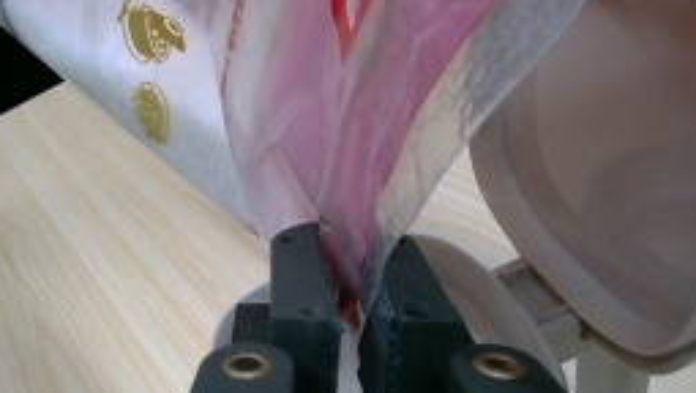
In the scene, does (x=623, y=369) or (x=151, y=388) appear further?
(x=151, y=388)

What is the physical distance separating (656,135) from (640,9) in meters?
0.02

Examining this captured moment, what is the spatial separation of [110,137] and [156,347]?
0.23 m

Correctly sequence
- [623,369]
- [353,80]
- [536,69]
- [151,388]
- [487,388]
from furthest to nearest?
[151,388] > [623,369] > [536,69] > [353,80] > [487,388]

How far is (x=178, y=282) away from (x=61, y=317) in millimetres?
69

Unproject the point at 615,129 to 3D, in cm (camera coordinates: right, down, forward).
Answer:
(5.0, -1.2, 11.8)

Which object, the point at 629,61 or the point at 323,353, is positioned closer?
the point at 323,353

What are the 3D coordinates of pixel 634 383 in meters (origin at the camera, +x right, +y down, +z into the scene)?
(0.080, 0.053, 0.172)

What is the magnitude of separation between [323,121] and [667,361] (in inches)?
3.20

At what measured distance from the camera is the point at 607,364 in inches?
6.70

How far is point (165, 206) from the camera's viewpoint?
37.4 cm

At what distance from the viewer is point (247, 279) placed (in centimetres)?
30.9

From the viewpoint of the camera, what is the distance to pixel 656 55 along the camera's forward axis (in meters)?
0.10

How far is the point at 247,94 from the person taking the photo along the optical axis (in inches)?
5.22

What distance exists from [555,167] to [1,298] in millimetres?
327

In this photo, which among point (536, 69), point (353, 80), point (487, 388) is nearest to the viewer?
point (487, 388)

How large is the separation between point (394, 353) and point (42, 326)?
296 millimetres

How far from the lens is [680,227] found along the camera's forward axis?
0.11 metres

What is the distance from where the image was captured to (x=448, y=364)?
0.07 m

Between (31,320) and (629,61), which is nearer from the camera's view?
(629,61)

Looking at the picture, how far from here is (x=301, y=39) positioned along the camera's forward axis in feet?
0.33

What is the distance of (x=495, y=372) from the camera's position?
7.0 cm

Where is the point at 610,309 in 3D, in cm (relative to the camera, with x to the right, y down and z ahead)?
(5.4, 2.4, 12.9)
